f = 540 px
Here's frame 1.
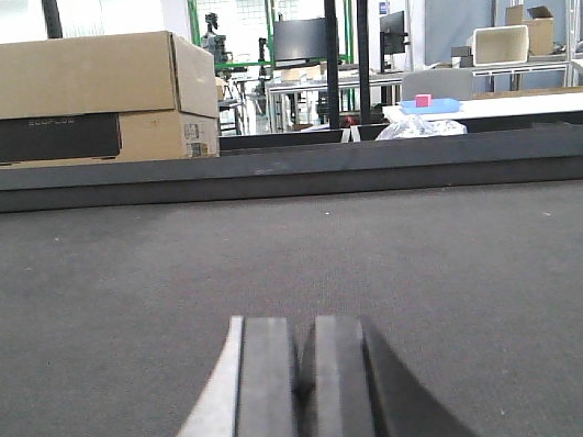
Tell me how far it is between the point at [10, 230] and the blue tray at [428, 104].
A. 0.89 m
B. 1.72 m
B.
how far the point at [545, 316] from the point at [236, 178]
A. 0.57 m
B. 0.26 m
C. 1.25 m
A.
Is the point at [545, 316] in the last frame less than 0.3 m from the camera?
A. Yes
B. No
B.
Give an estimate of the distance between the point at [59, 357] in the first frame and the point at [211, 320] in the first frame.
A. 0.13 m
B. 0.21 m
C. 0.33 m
A.
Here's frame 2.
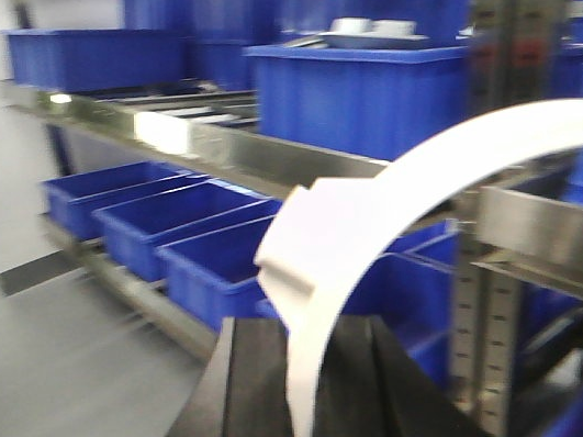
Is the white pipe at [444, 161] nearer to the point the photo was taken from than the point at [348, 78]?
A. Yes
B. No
A.
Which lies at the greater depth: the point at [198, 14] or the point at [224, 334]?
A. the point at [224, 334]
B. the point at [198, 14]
B.
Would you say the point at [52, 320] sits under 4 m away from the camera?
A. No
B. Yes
B.
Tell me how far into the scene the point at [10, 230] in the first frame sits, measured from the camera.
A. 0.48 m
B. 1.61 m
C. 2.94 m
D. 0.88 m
D.
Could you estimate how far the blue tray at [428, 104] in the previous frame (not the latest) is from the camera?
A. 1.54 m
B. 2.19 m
B.
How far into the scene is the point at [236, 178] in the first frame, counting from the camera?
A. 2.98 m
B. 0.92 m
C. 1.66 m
B.
